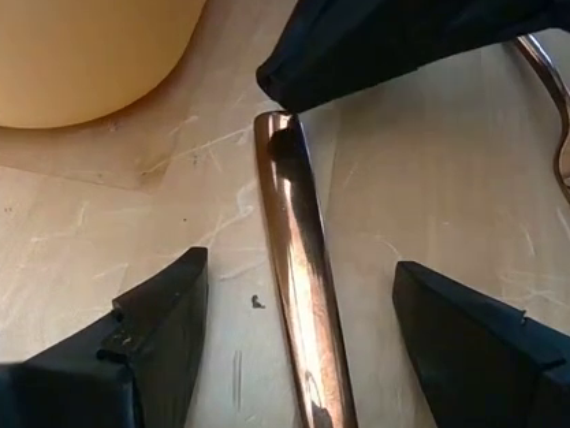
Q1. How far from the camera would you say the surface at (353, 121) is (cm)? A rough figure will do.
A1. Close to 11 cm.

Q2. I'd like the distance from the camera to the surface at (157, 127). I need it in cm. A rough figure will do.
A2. Roughly 11 cm from the viewpoint.

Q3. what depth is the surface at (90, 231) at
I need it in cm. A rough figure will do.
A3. Roughly 9 cm from the viewpoint.

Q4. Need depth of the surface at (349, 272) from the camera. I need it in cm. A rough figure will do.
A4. The camera is 9 cm from the surface at (349, 272).

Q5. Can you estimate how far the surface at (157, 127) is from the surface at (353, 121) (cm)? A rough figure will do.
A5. Estimated: 5 cm.

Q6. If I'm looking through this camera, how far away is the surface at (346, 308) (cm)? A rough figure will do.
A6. Around 9 cm.

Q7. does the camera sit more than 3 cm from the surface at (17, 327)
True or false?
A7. true

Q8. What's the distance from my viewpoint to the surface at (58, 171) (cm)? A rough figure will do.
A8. The surface at (58, 171) sits about 10 cm away.

